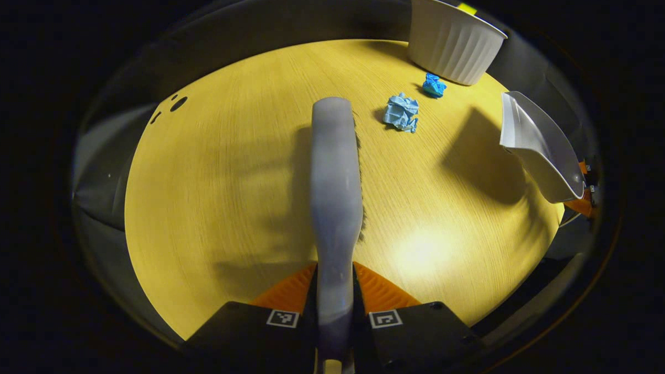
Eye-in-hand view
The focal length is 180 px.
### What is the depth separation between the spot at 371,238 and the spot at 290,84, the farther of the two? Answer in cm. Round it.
8 cm

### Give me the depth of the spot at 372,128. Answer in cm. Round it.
20 cm

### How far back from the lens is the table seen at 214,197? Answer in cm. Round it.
17 cm

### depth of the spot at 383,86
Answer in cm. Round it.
22 cm

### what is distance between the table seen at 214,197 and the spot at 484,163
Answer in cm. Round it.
35 cm

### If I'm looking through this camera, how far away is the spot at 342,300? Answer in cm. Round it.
8 cm

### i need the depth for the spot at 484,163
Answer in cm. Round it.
18 cm

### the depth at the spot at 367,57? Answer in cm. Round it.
26 cm

